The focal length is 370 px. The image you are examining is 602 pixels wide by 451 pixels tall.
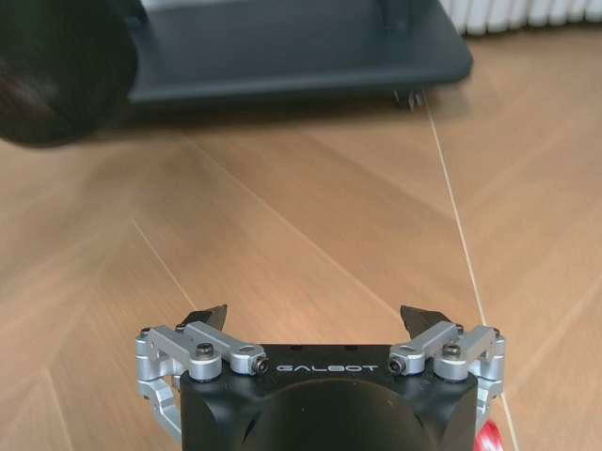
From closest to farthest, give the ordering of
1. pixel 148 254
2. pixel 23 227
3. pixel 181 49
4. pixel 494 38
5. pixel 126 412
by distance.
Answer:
pixel 126 412 < pixel 148 254 < pixel 23 227 < pixel 181 49 < pixel 494 38

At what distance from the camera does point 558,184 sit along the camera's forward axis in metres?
0.411

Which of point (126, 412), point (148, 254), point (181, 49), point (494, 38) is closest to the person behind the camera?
point (126, 412)

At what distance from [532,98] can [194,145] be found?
50.4 centimetres

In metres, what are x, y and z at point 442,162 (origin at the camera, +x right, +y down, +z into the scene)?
(0.180, -0.082, 0.456)

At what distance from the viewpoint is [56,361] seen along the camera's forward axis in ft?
1.087

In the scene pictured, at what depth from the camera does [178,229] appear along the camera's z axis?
0.429m

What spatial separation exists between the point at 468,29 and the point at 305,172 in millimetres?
469

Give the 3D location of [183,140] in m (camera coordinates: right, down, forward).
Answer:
(-0.173, -0.134, 0.561)

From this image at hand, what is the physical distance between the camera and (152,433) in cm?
28.4

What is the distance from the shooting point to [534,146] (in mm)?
461

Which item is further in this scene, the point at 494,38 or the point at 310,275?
the point at 494,38

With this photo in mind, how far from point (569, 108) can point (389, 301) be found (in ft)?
1.356

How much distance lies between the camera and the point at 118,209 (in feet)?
1.528

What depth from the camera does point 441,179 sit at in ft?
1.426

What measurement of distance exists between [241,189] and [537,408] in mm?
365

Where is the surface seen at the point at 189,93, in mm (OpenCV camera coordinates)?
(-143, -179, 485)

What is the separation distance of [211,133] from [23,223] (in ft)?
0.908

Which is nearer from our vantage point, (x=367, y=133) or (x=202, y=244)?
(x=202, y=244)

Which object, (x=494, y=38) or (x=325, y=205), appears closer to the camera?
(x=325, y=205)

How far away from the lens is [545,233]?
14.39 inches

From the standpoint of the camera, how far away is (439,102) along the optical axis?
0.546m

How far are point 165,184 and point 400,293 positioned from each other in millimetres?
333
